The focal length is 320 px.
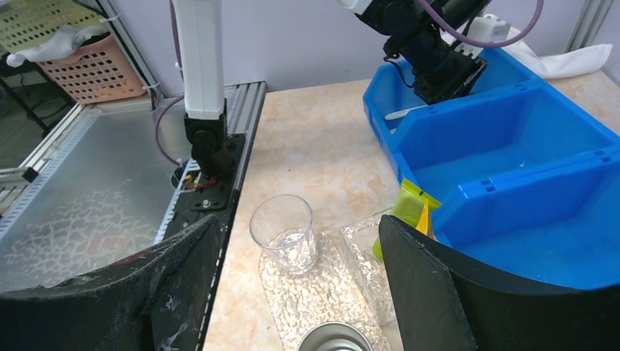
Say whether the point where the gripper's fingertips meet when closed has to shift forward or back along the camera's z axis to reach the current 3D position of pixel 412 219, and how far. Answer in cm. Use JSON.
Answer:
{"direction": "forward", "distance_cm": 20.0}

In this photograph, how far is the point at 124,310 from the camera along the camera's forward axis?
0.226ft

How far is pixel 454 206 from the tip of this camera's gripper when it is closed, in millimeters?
281

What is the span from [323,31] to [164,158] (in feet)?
1.490

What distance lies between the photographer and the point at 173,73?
818 millimetres

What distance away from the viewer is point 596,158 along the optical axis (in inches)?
14.11

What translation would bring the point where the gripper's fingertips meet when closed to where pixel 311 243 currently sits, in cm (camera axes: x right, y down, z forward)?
(0.6, 6.4, 26.2)

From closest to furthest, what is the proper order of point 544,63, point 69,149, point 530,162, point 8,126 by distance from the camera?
point 530,162, point 544,63, point 69,149, point 8,126

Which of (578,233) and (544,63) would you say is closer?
(578,233)

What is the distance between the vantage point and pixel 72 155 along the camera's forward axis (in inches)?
29.57

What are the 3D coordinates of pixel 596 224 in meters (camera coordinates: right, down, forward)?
(0.378, 0.061, 0.412)

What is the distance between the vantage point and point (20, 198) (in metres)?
0.674

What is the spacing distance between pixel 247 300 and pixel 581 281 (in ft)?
1.385

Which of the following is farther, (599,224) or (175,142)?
(175,142)

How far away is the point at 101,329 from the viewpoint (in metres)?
0.061

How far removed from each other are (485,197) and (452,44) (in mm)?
247

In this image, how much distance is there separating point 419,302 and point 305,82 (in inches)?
30.80

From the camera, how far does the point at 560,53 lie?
72.9 cm

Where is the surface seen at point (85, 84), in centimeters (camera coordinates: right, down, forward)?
(-60.9, -25.2, 84.6)

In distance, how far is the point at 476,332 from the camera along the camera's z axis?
0.068m

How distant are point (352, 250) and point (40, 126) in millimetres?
2935

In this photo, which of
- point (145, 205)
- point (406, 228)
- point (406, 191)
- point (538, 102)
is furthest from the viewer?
point (145, 205)

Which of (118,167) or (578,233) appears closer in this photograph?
(578,233)

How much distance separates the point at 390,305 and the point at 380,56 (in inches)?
22.94

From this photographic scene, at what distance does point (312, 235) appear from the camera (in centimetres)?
40.5

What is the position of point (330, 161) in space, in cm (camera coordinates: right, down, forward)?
(3.8, -2.9, 58.7)

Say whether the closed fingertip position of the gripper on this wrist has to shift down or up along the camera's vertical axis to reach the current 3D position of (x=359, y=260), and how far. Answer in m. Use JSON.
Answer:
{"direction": "down", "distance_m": 0.075}
